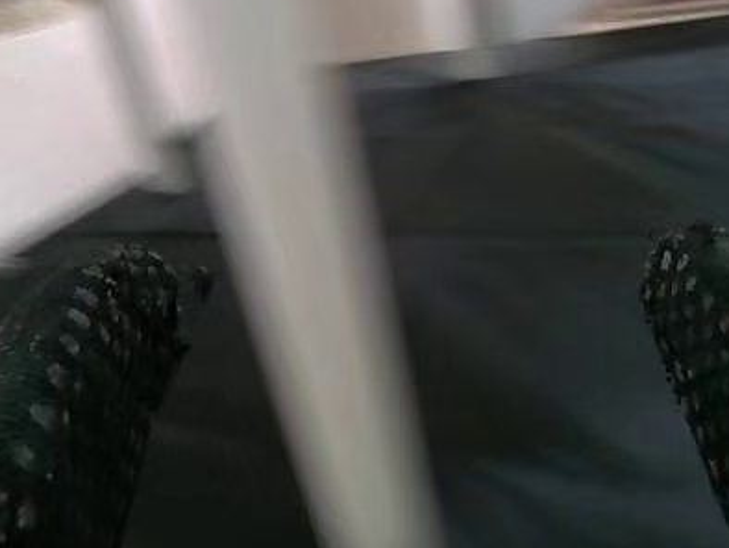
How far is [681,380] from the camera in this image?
0.087 m

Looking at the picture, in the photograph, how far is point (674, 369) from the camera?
0.089m

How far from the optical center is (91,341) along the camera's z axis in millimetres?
73

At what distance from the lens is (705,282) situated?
8.3 cm

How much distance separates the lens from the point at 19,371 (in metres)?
0.066

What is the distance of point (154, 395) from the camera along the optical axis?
0.271 feet

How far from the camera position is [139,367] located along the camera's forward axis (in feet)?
0.264

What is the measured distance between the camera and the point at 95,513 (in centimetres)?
6.8
